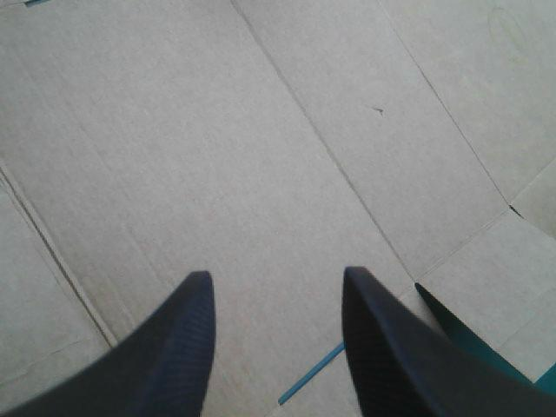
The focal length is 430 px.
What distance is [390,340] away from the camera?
80 millimetres

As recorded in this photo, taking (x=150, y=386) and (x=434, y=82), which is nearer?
(x=150, y=386)

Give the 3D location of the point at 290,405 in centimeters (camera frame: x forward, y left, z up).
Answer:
(25.1, -0.9, -12.7)

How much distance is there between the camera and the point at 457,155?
33.5 centimetres

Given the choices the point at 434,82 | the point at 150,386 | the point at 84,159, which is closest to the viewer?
the point at 150,386

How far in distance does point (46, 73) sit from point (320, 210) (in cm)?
18.3

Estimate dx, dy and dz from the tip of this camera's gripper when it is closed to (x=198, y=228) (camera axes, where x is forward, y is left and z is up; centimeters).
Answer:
(13.6, 4.7, 0.6)

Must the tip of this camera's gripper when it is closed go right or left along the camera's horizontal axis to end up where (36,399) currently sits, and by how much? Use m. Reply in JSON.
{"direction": "left", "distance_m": 0.037}

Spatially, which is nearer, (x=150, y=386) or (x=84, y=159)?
(x=150, y=386)

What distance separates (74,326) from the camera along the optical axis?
22.3 cm

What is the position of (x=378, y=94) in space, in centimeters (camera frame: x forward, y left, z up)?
(32.3, -7.8, 7.0)

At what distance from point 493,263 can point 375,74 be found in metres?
0.163

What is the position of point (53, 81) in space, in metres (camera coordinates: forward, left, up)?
(0.247, 0.126, 0.060)

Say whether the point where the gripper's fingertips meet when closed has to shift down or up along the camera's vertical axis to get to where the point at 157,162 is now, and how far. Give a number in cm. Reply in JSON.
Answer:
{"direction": "up", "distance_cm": 4.6}

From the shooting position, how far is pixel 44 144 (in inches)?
9.39

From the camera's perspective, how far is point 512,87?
1.217 feet

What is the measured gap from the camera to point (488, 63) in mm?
368

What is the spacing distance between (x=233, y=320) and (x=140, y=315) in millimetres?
52

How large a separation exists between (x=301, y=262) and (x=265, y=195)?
0.161 ft

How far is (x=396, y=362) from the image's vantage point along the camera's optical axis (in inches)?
2.91

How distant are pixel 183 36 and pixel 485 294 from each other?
265mm

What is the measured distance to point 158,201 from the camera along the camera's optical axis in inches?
9.91

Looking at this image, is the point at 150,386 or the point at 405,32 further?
the point at 405,32

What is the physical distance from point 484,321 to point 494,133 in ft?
0.509

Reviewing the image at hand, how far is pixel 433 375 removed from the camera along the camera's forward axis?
68 mm

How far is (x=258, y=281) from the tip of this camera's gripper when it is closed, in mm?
143

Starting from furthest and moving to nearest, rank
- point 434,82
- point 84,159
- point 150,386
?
point 434,82
point 84,159
point 150,386
